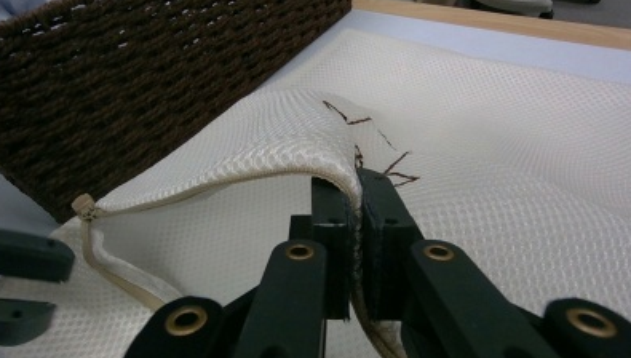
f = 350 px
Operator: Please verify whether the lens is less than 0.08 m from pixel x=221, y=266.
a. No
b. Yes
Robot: a. No
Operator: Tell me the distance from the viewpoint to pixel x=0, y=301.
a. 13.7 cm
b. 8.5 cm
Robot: a. 13.7 cm
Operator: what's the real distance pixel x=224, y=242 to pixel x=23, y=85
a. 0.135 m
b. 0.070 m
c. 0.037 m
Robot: a. 0.135 m
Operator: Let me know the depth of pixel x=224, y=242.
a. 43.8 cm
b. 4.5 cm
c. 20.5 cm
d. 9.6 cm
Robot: c. 20.5 cm
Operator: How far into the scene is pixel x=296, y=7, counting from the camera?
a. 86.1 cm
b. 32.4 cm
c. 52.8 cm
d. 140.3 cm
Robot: b. 32.4 cm
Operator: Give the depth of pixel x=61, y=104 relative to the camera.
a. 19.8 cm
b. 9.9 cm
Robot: a. 19.8 cm
